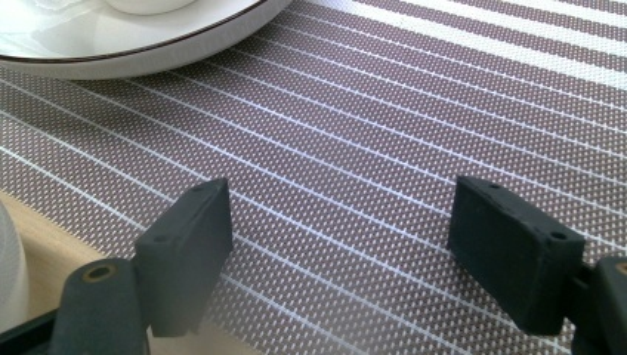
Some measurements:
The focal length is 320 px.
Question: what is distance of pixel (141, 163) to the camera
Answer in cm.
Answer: Roughly 12 cm from the viewpoint.

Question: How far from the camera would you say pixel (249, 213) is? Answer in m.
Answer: It's roughly 0.11 m from the lens.

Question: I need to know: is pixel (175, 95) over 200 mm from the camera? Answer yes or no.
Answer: No.

